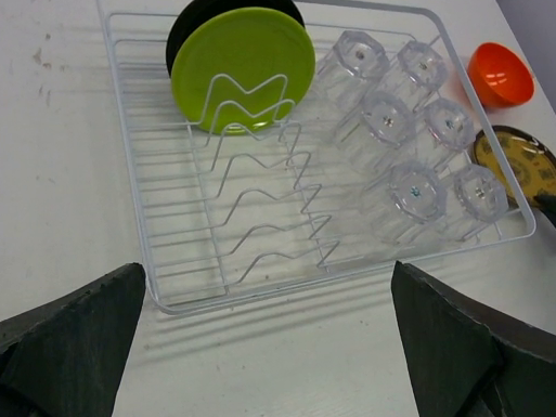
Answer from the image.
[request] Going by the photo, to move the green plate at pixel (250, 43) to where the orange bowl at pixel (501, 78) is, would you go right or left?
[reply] Right
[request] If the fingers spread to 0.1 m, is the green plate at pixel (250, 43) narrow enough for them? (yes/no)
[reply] No
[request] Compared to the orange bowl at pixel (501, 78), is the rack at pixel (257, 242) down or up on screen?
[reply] Down
